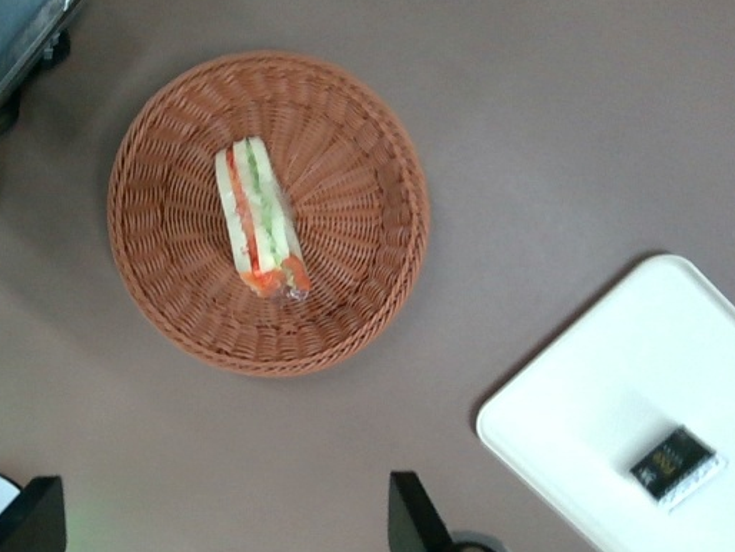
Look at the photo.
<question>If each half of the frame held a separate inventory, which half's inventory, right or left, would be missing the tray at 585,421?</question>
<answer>left</answer>
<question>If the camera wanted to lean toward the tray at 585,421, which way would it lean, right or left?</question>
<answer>right</answer>
